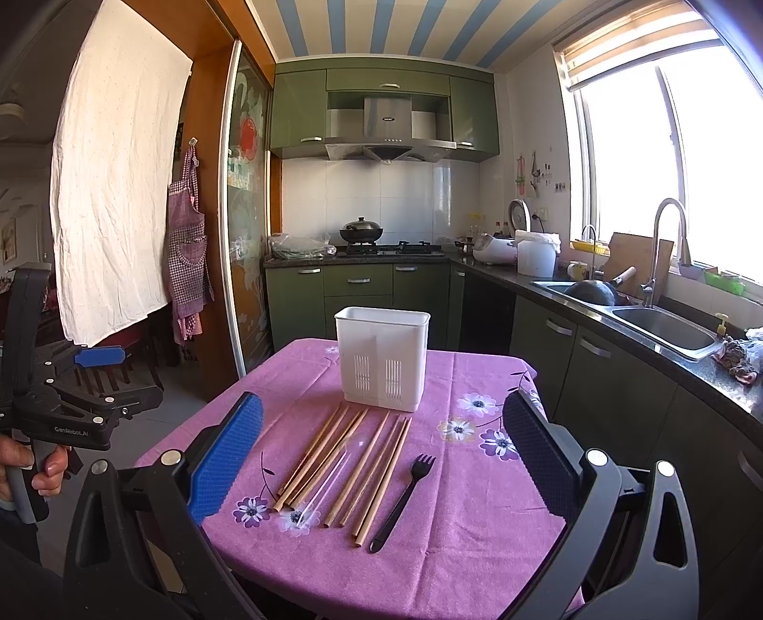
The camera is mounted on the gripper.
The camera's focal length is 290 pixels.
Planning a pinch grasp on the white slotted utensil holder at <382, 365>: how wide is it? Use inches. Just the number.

5.5

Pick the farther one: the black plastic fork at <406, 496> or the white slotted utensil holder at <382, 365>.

white slotted utensil holder

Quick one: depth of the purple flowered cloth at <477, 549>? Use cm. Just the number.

22.2

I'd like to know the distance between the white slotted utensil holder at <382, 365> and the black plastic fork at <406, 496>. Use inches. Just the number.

8.3

